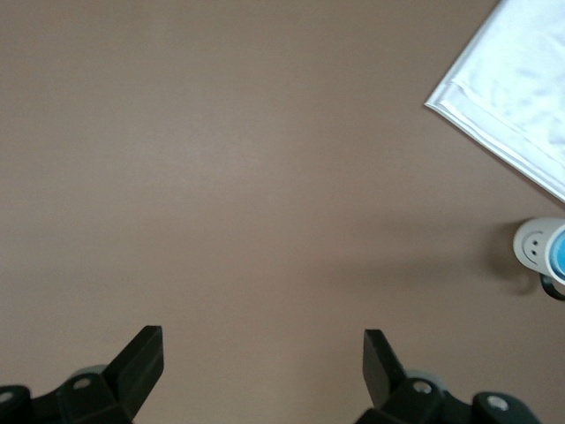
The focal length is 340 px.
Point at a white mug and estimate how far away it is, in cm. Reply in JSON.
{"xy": [540, 238], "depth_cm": 51.8}
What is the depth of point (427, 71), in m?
0.552
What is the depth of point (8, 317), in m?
0.605
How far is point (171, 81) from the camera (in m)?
0.562
